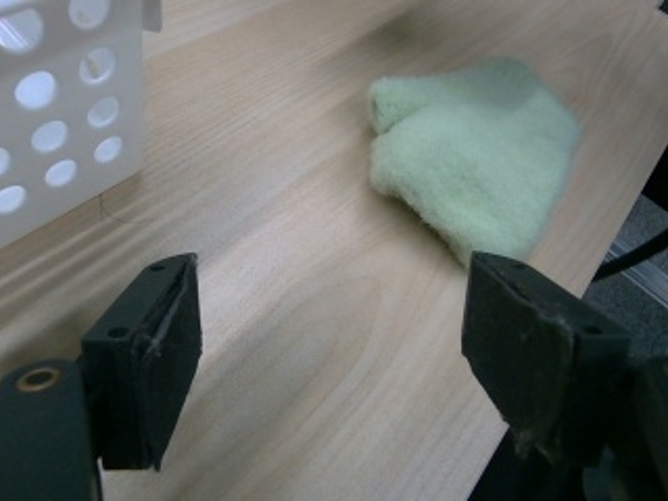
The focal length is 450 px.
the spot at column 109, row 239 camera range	0.138 metres
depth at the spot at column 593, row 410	0.070 metres
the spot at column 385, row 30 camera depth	0.237 metres
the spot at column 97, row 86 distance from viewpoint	0.107 metres
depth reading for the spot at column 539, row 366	0.076 metres
